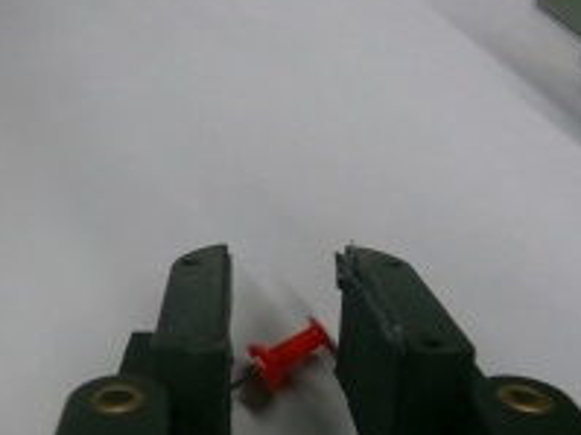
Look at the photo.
pixel (281, 118) camera distance:
14 cm
distance camera to pixel (129, 153):
13 cm
further back: pixel (378, 299) or pixel (167, 48):
Pixel (167, 48)
pixel (290, 202) depth (from camera):
13 cm
pixel (252, 351) depth:
11 cm
real distance pixel (576, 21) to pixel (252, 351):
11 cm
